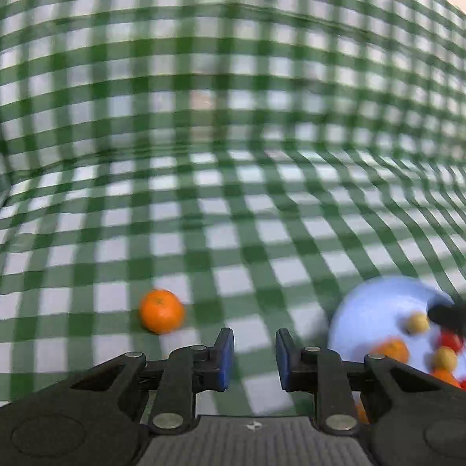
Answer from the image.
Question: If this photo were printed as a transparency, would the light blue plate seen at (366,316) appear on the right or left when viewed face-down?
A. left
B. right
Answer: A

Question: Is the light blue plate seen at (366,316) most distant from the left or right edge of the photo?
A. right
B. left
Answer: B

